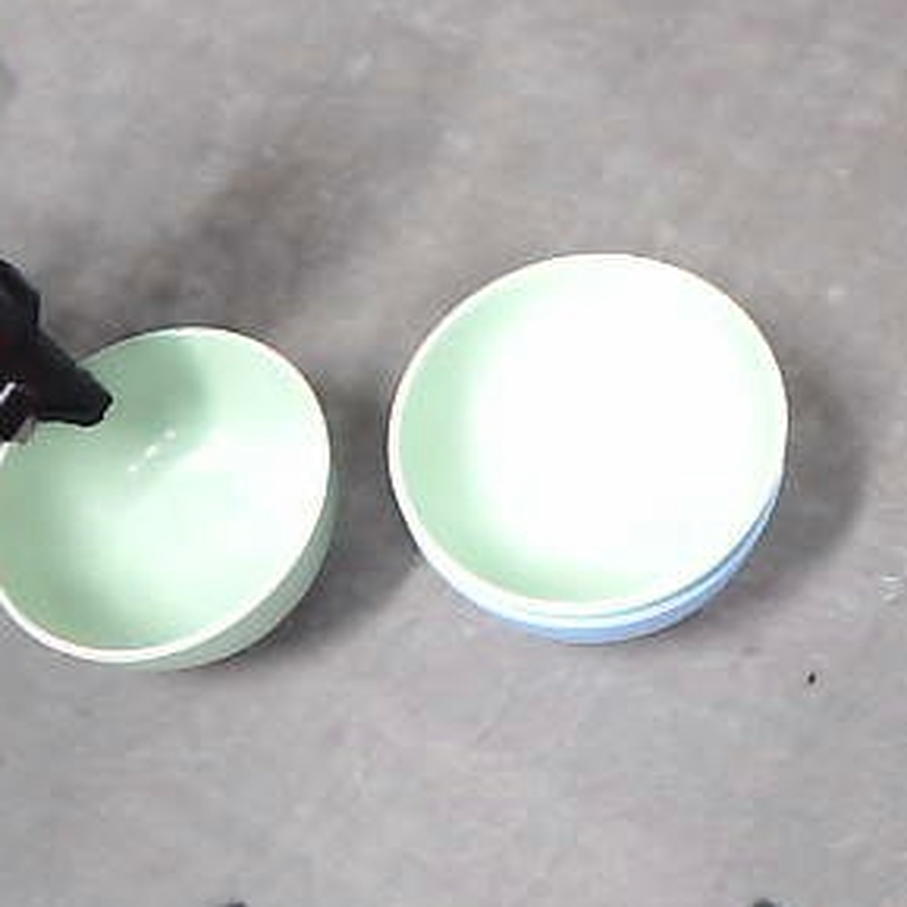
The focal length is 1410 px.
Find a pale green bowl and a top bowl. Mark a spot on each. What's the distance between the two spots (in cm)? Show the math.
Pale green bowl: at (152, 538), depth ≈ 55.8 cm
Top bowl: at (585, 450), depth ≈ 54.9 cm
Offset in the image plane ≈ 17.4 cm
Depth offset = 55.8 - 54.9 = 0.9 cm
Total distance = sqrt(offset in the image plane^2 + depth offset^2) = sqrt(17.4^2 + 0.9^2) = 17.4 cm
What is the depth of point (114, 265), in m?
0.63
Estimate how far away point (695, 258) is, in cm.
57.9
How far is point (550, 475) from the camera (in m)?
0.55
